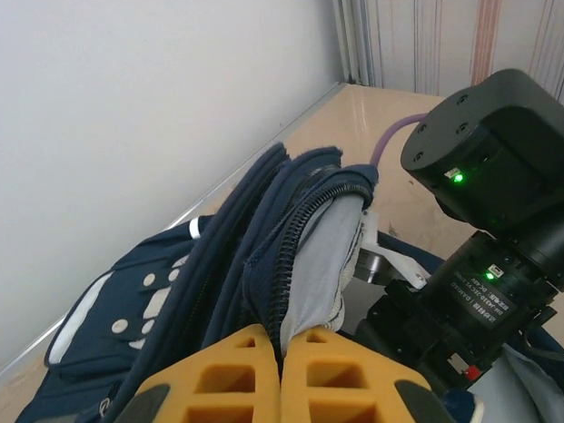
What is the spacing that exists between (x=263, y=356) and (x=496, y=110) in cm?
14.1

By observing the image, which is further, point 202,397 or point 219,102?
point 219,102

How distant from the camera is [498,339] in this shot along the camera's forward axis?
0.642 feet

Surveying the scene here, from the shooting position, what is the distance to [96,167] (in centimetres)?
50.1

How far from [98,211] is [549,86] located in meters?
0.725

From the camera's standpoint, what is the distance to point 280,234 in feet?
0.311

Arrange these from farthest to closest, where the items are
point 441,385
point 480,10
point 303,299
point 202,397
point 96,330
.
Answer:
point 480,10 → point 96,330 → point 441,385 → point 303,299 → point 202,397

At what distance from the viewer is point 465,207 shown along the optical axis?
0.174 meters

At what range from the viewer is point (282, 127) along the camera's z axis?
75.3 centimetres

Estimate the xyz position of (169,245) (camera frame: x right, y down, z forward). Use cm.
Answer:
(-13.5, 4.1, 42.3)

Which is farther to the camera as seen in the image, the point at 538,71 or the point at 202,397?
the point at 538,71

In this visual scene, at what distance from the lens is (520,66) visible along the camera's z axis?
1.881 ft

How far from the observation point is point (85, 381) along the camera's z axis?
330mm

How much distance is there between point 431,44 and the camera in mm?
648

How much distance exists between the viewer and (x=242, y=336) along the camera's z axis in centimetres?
8.2

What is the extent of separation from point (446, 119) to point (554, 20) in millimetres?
504

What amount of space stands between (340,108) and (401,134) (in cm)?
15.3

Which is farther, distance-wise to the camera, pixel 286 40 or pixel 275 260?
pixel 286 40

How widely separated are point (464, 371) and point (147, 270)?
1.066 feet

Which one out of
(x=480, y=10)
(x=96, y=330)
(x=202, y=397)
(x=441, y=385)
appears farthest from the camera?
(x=480, y=10)

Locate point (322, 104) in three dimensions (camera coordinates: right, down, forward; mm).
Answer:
(81, -213, 711)

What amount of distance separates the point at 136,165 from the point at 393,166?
38.9cm

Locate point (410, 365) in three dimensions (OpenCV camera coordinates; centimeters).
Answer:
(7.3, 8.8, 20.4)
